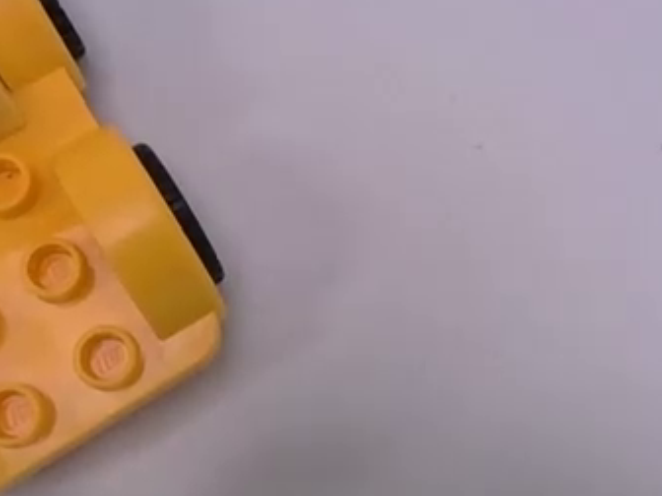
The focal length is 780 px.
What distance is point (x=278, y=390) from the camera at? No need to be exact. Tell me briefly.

It's 14 centimetres away.

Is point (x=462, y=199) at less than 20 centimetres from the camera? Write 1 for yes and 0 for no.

1

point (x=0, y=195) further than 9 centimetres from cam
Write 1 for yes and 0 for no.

1

